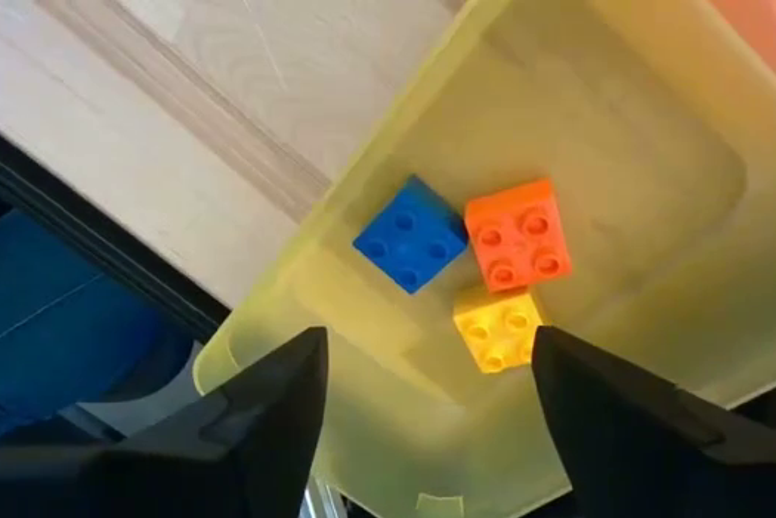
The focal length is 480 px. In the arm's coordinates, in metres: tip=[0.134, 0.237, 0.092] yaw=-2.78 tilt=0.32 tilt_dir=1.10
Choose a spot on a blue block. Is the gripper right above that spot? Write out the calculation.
Blue block: at (410, 239)
Going straight down, the gripper lands at: (473, 204)
Offset right in the picture ≈ -0.021 m
Offset up in the picture ≈ -0.011 m
Picture right, in the arm's axes = (cos(yaw), sin(yaw)) = (cos(-2.78), sin(-2.78)) = (-0.935, -0.354)
Picture up, in the arm's axes = (-sin(yaw), cos(yaw)) = (0.354, -0.935)
Move = offset right · picture right + offset up · picture up = -0.021 · (-0.935, -0.354) + (-0.011) · (0.354, -0.935) = (0.016, 0.018) m
Target = tip + move = (0.134, 0.237) + (0.016, 0.018) = (0.150, 0.255) m
Distance to move = √(0.016² + 0.018²) = 0.024 m
Lined up (within 0.02 m)? 0.024 ≥ 0.02, so no
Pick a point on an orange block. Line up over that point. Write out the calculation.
Orange block: at (521, 234)
Going straight down, the gripper lands at: (473, 204)
Offset right in the picture ≈ 0.017 m
Offset up in the picture ≈ -0.005 m
Picture right, in the arm's axes = (cos(yaw), sin(yaw)) = (cos(-2.78), sin(-2.78)) = (-0.935, -0.354)
Picture up, in the arm's axes = (-sin(yaw), cos(yaw)) = (0.354, -0.935)
Move = offset right · picture right + offset up · picture up = 0.017 · (-0.935, -0.354) + (-0.005) · (0.354, -0.935) = (-0.018, -0.001) m
Target = tip + move = (0.134, 0.237) + (-0.018, -0.001) = (0.116, 0.236) m
Distance to move = √((-0.018)² + (-0.001)²) = 0.018 m
Lined up before the move (within 0.02 m)? 0.018 < 0.02, so yes
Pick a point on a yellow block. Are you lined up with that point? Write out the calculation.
Yellow block: at (497, 329)
Going straight down, the gripper lands at: (473, 204)
Offset right in the picture ≈ 0.014 m
Offset up in the picture ≈ -0.047 m
Picture right, in the arm's axes = (cos(yaw), sin(yaw)) = (cos(-2.78), sin(-2.78)) = (-0.935, -0.354)
Picture up, in the arm's axes = (-sin(yaw), cos(yaw)) = (0.354, -0.935)
Move = offset right · picture right + offset up · picture up = 0.014 · (-0.935, -0.354) + (-0.047) · (0.354, -0.935) = (-0.030, 0.039) m
Target = tip + move = (0.134, 0.237) + (-0.030, 0.039) = (0.104, 0.276) m
Distance to move = √((-0.030)² + 0.039²) = 0.049 m
Lined up (within 0.02 m)? 0.049 ≥ 0.02, so no
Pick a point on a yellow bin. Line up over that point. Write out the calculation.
Yellow bin: at (691, 194)
Going straight down, the gripper lands at: (473, 204)
Offset right in the picture ≈ 0.075 m
Offset up in the picture ≈ 0.005 m
Picture right, in the arm's axes = (cos(yaw), sin(yaw)) = (cos(-2.78), sin(-2.78)) = (-0.935, -0.354)
Picture up, in the arm's axes = (-sin(yaw), cos(yaw)) = (0.354, -0.935)
Move = offset right · picture right + offset up · picture up = 0.075 · (-0.935, -0.354) + 0.005 · (0.354, -0.935) = (-0.068, -0.031) m
Target = tip + move = (0.134, 0.237) + (-0.068, -0.031) = (0.066, 0.206) m
Distance to move = √((-0.068)² + (-0.031)²) = 0.075 m
Lined up before the move (within 0.02 m)? 0.075 ≥ 0.02, so no
